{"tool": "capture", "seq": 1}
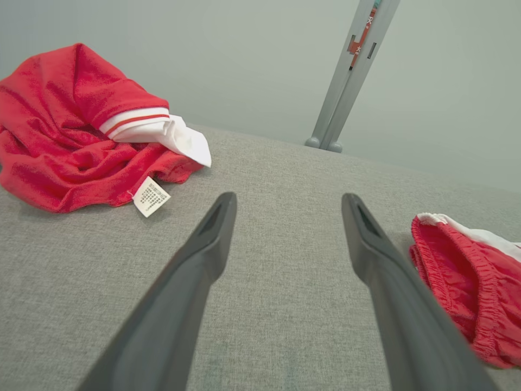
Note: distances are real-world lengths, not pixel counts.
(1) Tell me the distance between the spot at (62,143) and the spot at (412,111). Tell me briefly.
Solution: My estimate is 28.5 inches.
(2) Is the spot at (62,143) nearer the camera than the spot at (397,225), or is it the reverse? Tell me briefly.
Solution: The spot at (62,143) is closest.
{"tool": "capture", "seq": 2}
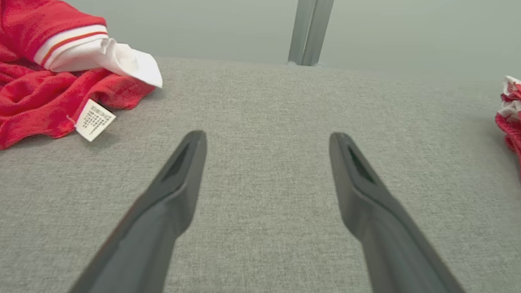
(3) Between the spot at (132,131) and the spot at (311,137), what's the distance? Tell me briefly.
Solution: Around 6.0 inches, point to point.
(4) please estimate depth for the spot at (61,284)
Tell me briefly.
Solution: The spot at (61,284) sits about 6.4 inches away.
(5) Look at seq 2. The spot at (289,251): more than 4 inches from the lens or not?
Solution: Yes
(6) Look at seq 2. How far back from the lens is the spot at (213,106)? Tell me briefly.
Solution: I'd estimate 11.7 inches.
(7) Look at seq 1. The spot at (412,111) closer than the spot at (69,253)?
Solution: No
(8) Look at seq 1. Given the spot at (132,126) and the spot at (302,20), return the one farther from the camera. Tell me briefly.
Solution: My answer is the spot at (302,20).
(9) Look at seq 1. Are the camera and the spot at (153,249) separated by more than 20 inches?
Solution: No
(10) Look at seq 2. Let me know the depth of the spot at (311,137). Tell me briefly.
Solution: Depth: 10.9 inches.
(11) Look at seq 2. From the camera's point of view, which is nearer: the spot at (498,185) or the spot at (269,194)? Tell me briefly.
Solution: The spot at (269,194) is the nearer one.
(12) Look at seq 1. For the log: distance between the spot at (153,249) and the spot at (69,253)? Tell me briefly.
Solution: It comes to 2.3 inches.
